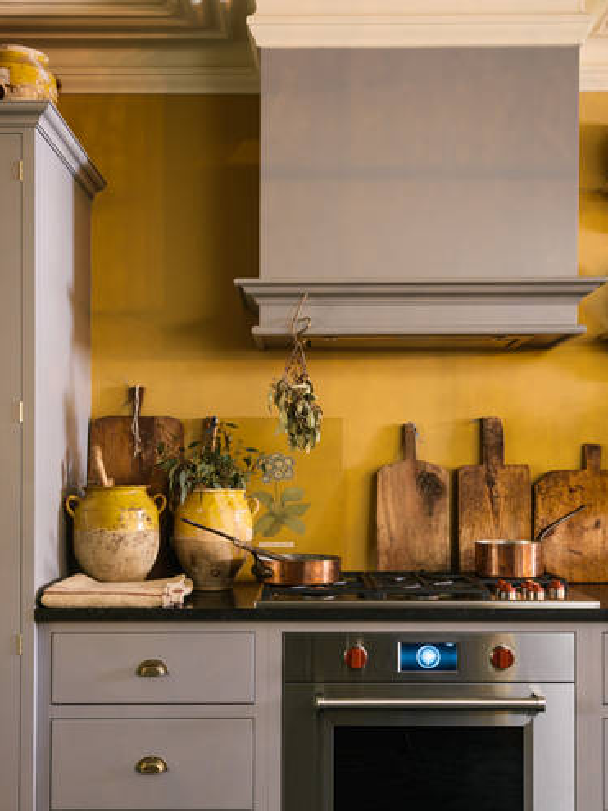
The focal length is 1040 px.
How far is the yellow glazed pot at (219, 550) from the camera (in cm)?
303.1
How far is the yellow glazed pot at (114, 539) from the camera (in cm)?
286.3
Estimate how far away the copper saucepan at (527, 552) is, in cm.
305.3
